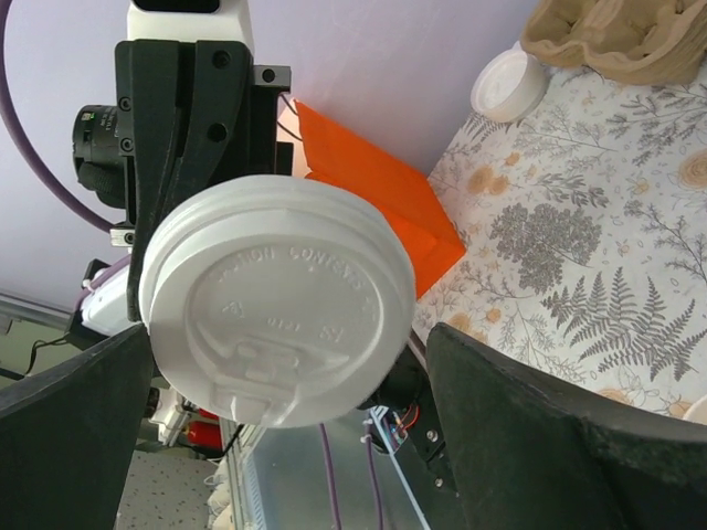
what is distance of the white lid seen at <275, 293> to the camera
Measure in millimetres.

About 134 millimetres.

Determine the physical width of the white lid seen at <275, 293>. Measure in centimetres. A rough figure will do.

About 8 centimetres.

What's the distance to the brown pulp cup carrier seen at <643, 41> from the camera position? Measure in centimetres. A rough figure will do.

About 49 centimetres.

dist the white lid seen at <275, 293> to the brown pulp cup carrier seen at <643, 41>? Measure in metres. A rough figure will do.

About 0.57 metres.

